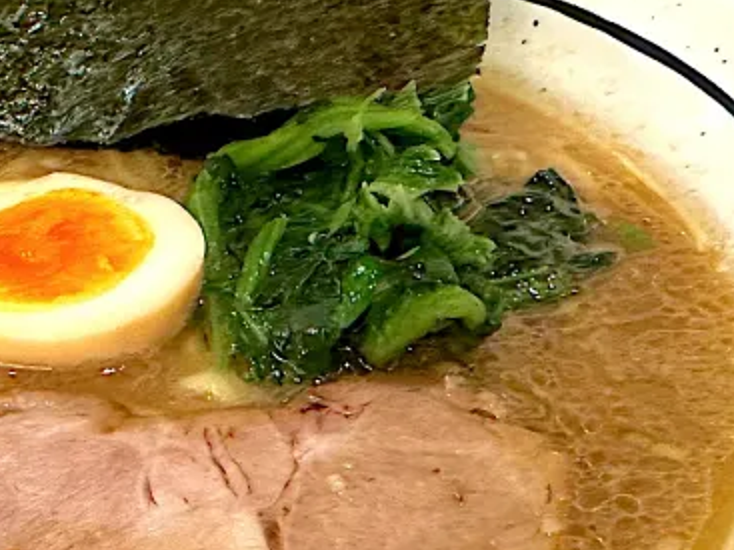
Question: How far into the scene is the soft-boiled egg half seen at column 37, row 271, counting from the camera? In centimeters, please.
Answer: Approx. 27.3 cm

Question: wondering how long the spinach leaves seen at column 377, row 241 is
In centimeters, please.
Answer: Approx. 6.1 cm

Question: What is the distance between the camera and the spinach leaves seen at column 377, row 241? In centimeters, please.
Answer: Approx. 26.4 cm

